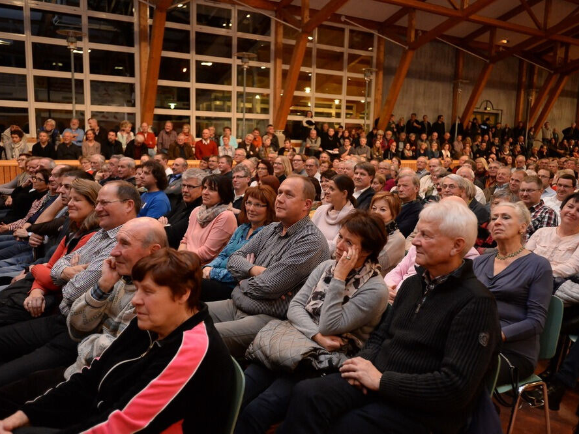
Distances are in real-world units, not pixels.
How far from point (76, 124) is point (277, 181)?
6.52m

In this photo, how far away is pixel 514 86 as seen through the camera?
17.5 metres

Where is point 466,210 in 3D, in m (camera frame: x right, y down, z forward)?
(0.66, -0.02, 1.71)

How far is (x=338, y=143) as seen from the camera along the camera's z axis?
1245cm

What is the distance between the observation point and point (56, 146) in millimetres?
9159

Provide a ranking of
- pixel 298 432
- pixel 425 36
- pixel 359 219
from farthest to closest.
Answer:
pixel 425 36 > pixel 359 219 > pixel 298 432

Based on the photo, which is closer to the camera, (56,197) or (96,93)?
(56,197)

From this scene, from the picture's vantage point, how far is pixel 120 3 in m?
10.9

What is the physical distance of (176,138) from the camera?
10750mm

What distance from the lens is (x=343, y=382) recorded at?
1.66 meters

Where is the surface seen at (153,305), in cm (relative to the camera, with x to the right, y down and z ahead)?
(-43, 28, 146)

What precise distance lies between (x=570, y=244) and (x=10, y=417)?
3188 millimetres

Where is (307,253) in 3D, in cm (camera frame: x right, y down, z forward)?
(9, 19, 236)

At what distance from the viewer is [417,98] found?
51.1 feet

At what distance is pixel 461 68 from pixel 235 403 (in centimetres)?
1668

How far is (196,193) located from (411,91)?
13.2 m

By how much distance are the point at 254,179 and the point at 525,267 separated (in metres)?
4.26

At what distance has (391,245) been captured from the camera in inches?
119

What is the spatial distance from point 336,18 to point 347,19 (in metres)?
0.36

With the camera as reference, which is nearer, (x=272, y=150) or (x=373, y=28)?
(x=272, y=150)

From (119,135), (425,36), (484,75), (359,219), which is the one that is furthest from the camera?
(484,75)

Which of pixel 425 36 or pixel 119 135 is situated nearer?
pixel 119 135

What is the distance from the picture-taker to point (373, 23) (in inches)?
547
